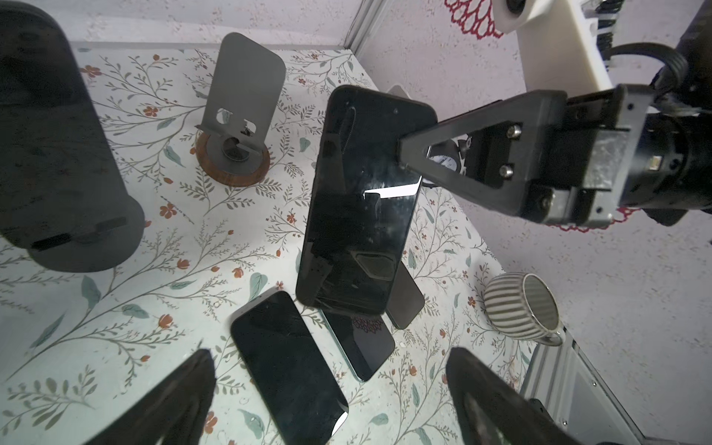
the ribbed cup left/right from fingers: right 29.2 centimeters
the grey phone stand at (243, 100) distance (gripper tips): 26.4 centimeters
axial distance tip to the ribbed cup: 22.4 centimeters
